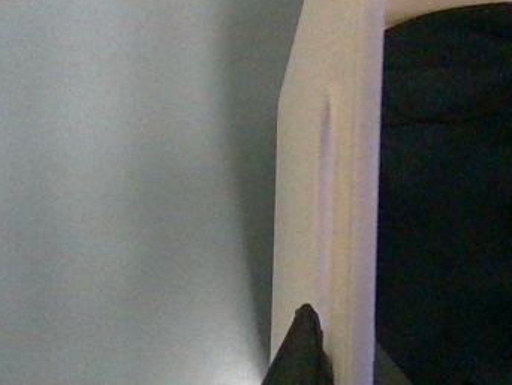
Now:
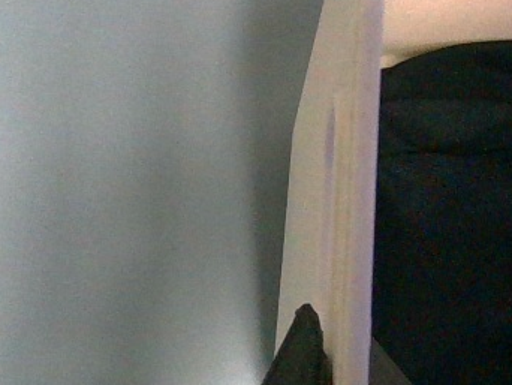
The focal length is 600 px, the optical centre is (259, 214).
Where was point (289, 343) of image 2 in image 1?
on the gripper
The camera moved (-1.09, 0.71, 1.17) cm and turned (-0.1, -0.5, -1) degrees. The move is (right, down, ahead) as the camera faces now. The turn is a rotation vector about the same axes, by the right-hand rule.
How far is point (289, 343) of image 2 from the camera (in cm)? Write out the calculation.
Same point in image 1: it moves with the camera, so can't triangulate
Depth ≈ 8.7 cm
